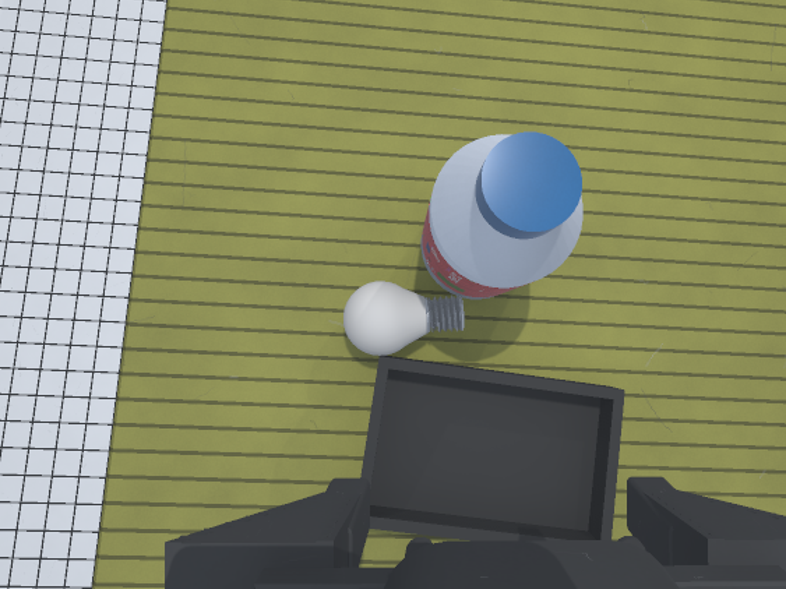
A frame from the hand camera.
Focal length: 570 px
Along the direction of approach, how far does the bulb lie ahead of the tips? In inches, please. Digits only.
4.1
Check whether the tray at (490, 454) sits less than 7 inches away from the jaw tips. Answer yes or no.
yes
how far left-right is the bulb relative to the hand
In inches, please. Digits only. Positive means right.
-1.3
Tell me whether the point at (687, 157) sits left of the fingers. Answer yes or no.
no
Looking at the wrist feed, should the fingers be moved up or down to point at the bulb?
up
Estimate the vertical offset, in the gripper's frame, from the end-effector axis to the bottle. In inches, please. Digits only. Count down as positive.
-2.9
